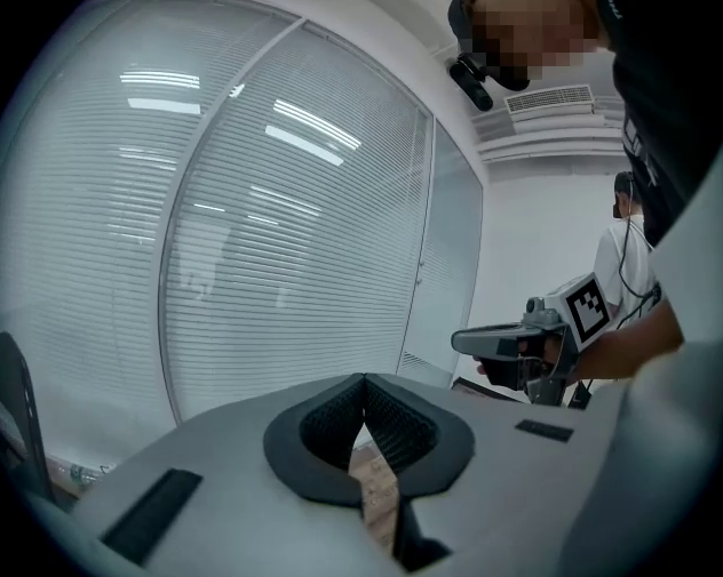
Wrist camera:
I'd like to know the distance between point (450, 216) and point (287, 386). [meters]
1.486
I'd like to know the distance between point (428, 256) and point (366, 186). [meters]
0.580
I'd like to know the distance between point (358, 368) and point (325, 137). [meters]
1.082
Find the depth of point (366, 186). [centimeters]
72.8
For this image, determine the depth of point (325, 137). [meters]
0.574
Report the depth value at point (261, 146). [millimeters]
448
